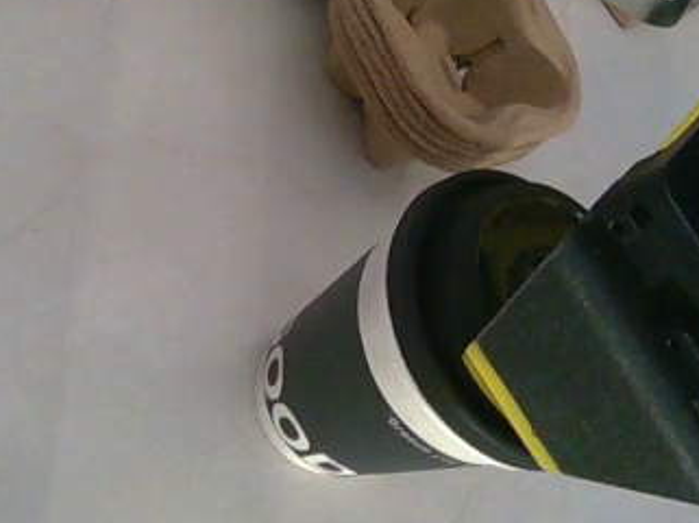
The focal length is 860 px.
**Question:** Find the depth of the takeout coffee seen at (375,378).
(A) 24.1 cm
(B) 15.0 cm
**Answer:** (A)

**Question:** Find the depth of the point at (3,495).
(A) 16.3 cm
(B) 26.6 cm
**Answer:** (B)

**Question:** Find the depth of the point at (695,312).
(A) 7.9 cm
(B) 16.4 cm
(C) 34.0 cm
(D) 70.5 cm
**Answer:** (B)

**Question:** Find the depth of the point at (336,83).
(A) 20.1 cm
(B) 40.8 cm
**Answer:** (B)

